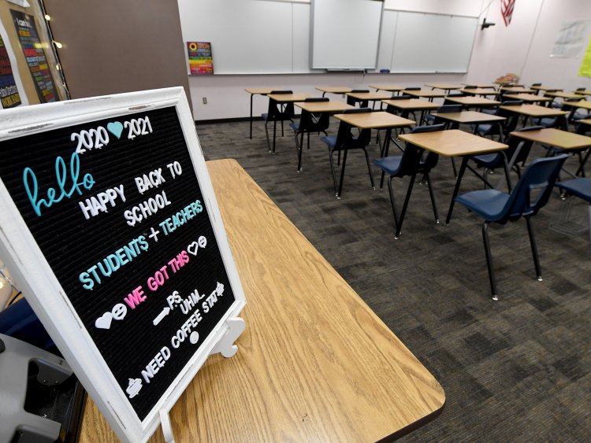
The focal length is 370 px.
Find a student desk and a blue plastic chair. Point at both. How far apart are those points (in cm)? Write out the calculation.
Student desk: at (454, 149), depth ≈ 194.4 cm
Blue plastic chair: at (514, 204), depth ≈ 168.3 cm
Difference in the image plane ≈ 34.0 cm
Depth difference = 194.4 - 168.3 = 26.1 cm
Total distance = √(difference in the image plane² + depth difference²) = √(34.0² + 26.1²) = 42.9 cm
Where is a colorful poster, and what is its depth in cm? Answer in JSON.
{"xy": [35, 56], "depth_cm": 128.8}
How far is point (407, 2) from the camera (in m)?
5.358
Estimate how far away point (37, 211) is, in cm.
54.7
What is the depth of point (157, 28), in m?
1.725
